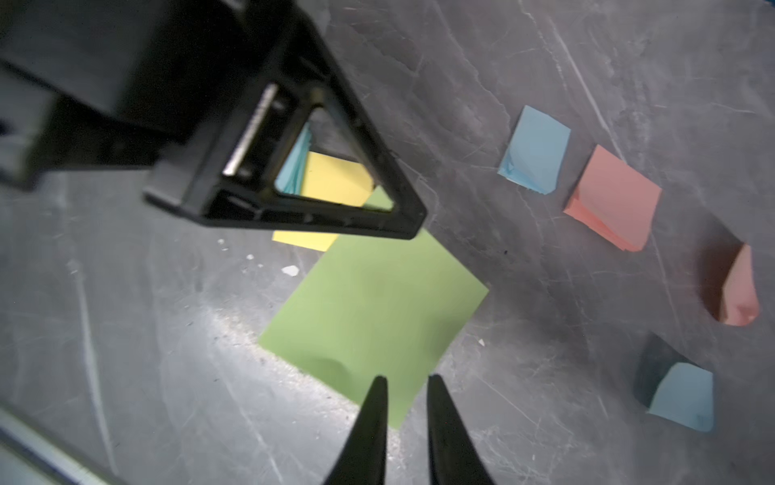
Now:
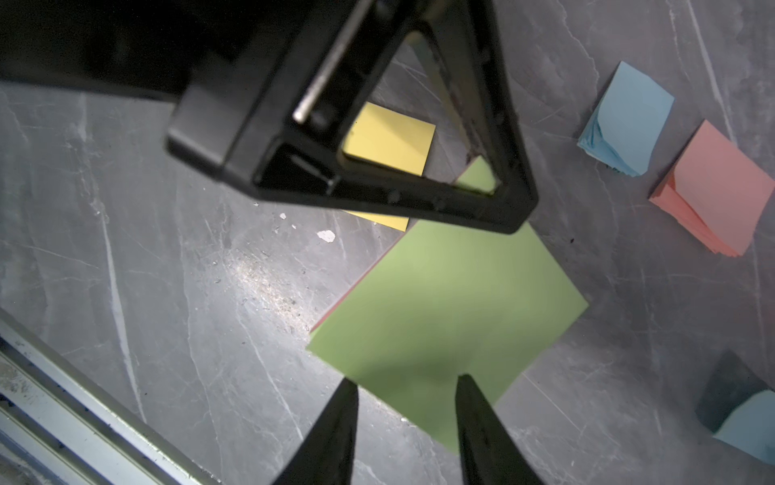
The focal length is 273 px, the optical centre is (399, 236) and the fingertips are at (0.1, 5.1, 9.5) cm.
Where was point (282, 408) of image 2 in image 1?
[255, 440]
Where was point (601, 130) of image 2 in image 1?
[512, 159]
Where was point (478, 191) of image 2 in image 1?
[380, 210]
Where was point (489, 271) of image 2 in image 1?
[405, 275]
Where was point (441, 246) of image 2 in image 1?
[361, 257]
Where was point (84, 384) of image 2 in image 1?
[54, 443]
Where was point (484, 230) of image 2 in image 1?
[387, 238]
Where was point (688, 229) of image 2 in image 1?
[598, 232]
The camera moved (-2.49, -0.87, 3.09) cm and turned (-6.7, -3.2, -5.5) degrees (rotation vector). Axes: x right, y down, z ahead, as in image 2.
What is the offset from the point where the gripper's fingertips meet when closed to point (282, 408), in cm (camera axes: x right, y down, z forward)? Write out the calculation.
In image 1: (255, 440)
Lens distortion: small
Without the rotation = (255, 440) rotated by (6.7, 3.2, 5.5) degrees = (268, 377)
Disparity in y = 377 − 408 = -31 px
Pixels from centre = 377 − 236 = 141 px
Depth = (focal length × move down − pixels from centre × move ahead) / disparity = (273 × (-0.87) − 141 × 3.09) / (-31) = (-237.51 − 435.69) / (-31) = -673.2 / (-31) = 21.7 cm
Right of the camera ≈ -9.4 cm
Down from the camera ≈ 12.8 cm
From the fingertips = (right, down, depth) − fingertips = (-9.4, 12.8, 21.7) − (0.1, 5.1, 9.5) = (-9.5, 7.7, 12.2) cm
Between the fingers? no
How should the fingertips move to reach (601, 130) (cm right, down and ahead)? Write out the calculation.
In image 1: (512, 159)
Lens distortion: small
Without the rotation = (512, 159) rotated by (6.7, 3.2, 5.5) degrees = (544, 134)
Disparity in x = 544 − 601 = -57 px
Pixels from centre = 544 − 399 = 145 px
Depth = (focal length × move right − pixels from centre × move ahead) / disparity = (273 × (-2.49) − 145 × 3.09) / (-57) = (-679.77 − 448.05) / (-57) = -1127.82 / (-57) = 19.8 cm
Right of the camera ≈ 14.6 cm
Down from the camera ≈ -7.2 cm
From the fingertips = (right, down, depth) − fingertips = (14.6, -7.2, 19.8) − (0.1, 5.1, 9.5) = (14.5, -12.3, 10.3) cm
Between the fingers? no
